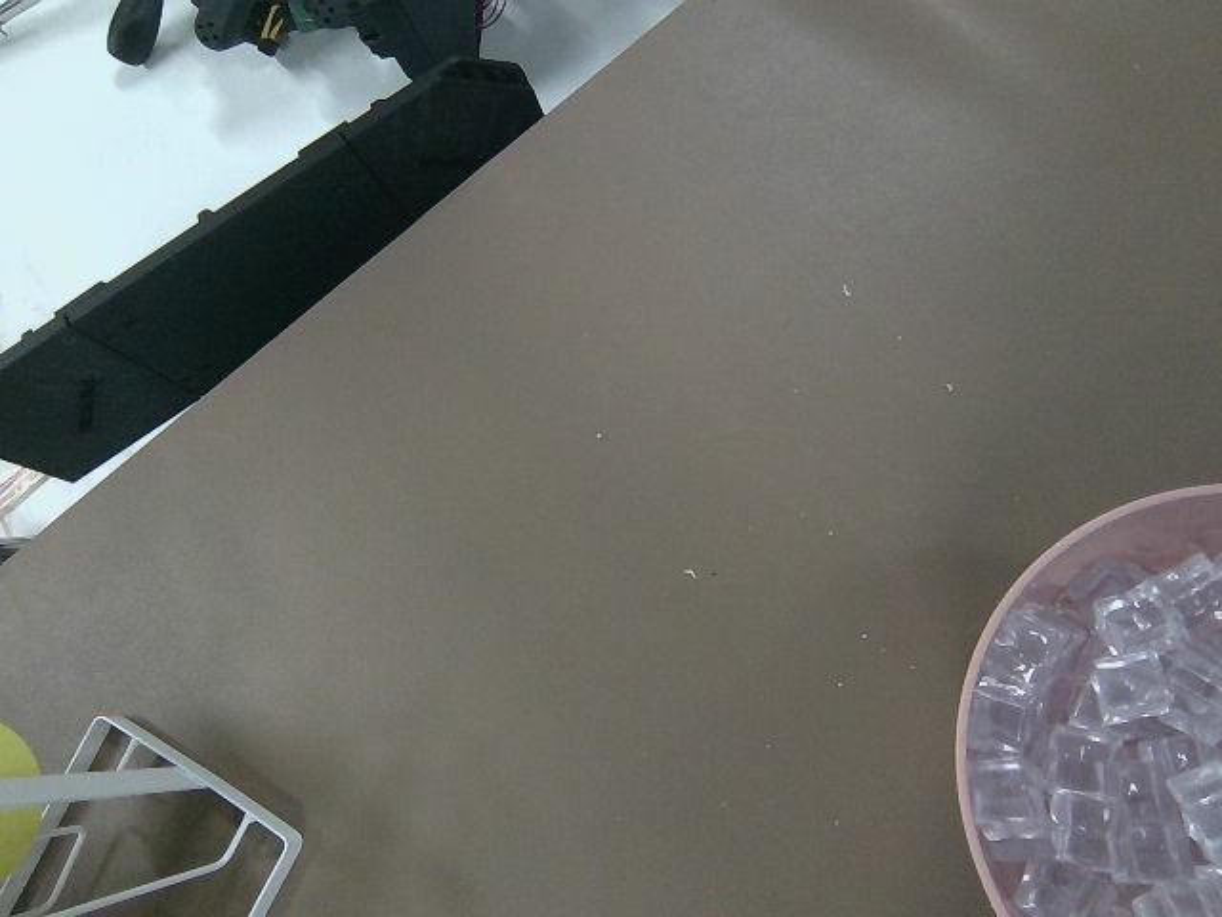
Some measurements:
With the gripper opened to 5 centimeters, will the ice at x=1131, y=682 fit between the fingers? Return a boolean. True
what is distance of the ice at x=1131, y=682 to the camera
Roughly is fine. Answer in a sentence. Its depth is about 33 centimeters.
